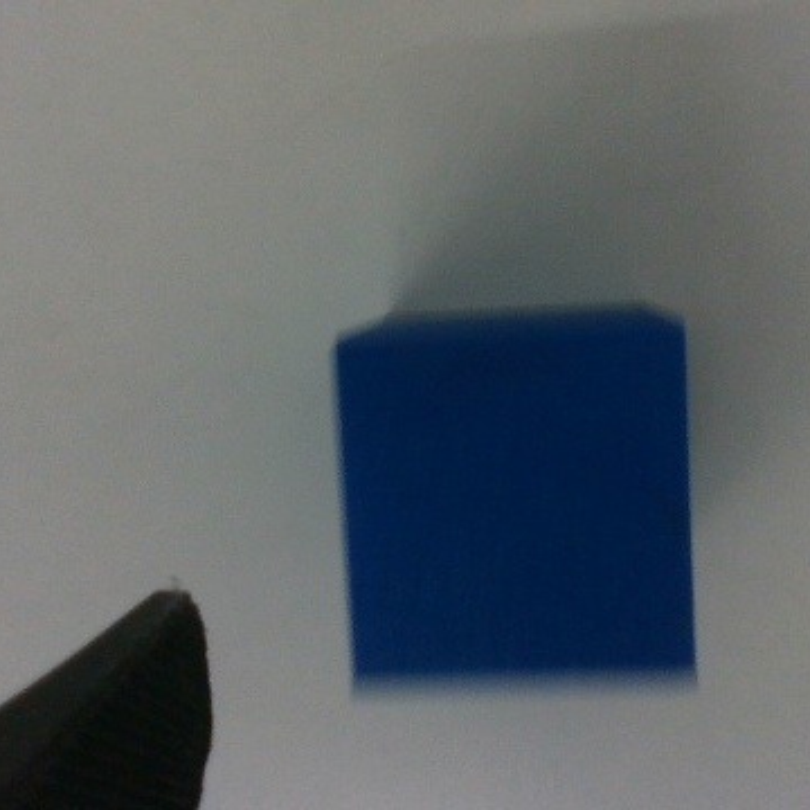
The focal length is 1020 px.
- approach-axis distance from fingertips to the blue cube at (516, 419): 3 cm
